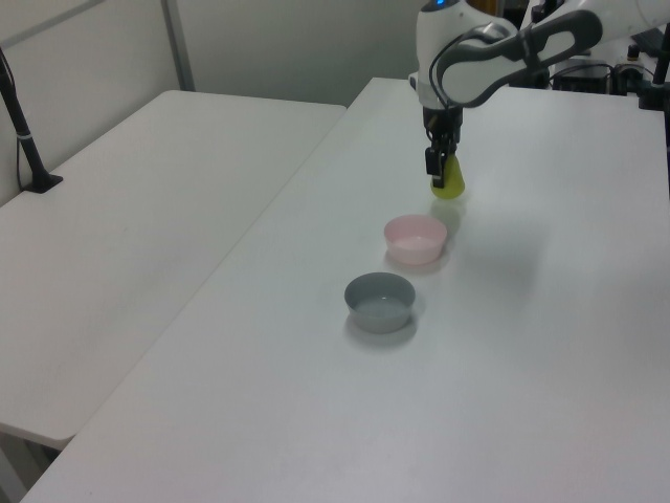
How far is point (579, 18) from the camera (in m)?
0.893
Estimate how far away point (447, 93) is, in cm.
103.4
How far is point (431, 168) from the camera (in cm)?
124.0
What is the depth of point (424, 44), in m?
1.096
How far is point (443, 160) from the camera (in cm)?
123.9
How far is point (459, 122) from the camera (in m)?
1.197
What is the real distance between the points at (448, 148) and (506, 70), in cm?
27.5
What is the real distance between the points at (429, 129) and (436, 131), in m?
0.014
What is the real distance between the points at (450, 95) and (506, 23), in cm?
16.4
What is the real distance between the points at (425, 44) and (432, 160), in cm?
22.0
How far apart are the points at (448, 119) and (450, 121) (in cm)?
0.6
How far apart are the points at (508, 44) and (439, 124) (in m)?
0.258
